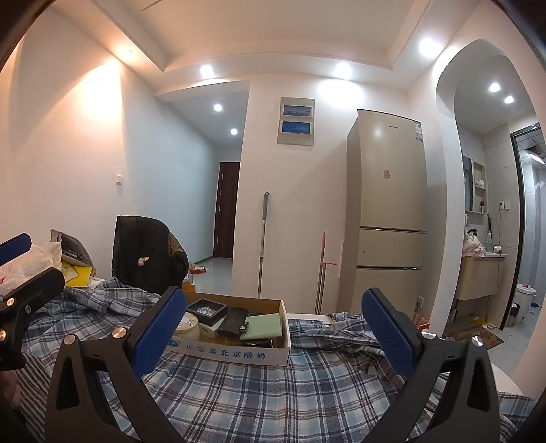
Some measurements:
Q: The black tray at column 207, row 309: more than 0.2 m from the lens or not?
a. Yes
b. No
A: a
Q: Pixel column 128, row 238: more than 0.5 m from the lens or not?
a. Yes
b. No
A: a
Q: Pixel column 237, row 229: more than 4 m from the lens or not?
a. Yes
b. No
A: b
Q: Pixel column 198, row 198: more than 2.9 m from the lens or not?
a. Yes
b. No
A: a
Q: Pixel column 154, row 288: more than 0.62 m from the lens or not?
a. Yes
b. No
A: a
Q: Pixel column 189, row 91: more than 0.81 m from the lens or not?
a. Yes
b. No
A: a
